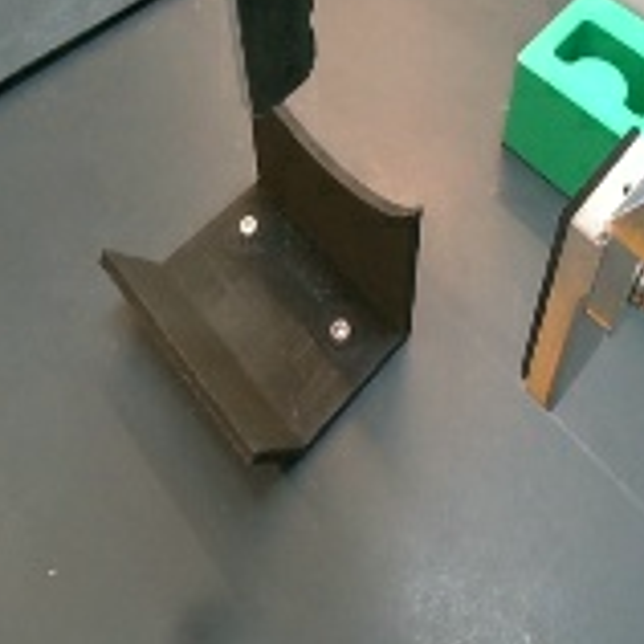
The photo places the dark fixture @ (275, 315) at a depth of 34.1 cm.
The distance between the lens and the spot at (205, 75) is 44.1 cm.
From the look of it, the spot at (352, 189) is 31.1 cm from the camera.
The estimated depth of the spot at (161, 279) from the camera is 34.6 cm.
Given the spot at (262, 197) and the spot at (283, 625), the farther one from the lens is the spot at (262, 197).
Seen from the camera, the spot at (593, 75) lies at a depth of 35.4 cm.
